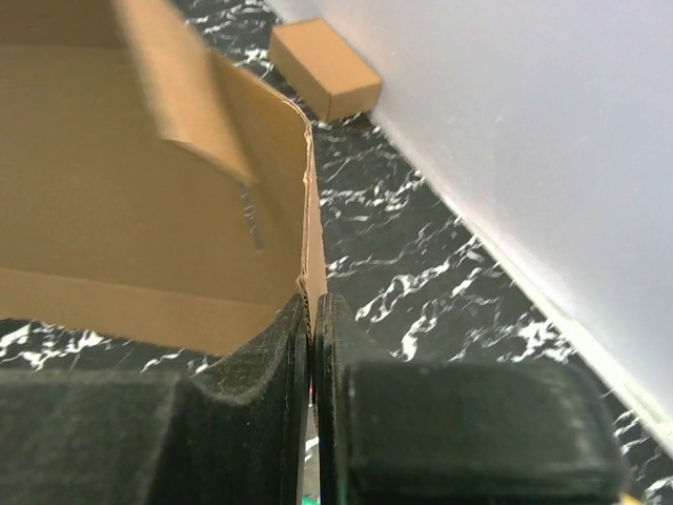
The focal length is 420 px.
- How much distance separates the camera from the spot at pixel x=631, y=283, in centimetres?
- 43.4 cm
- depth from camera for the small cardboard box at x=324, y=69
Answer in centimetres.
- 61.5 cm
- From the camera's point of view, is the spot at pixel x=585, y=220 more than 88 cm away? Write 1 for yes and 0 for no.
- 0
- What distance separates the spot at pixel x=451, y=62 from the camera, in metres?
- 0.513 m
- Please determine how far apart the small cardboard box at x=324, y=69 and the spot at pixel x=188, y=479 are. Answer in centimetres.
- 65.0 cm
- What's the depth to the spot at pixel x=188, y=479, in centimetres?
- 3.7 cm
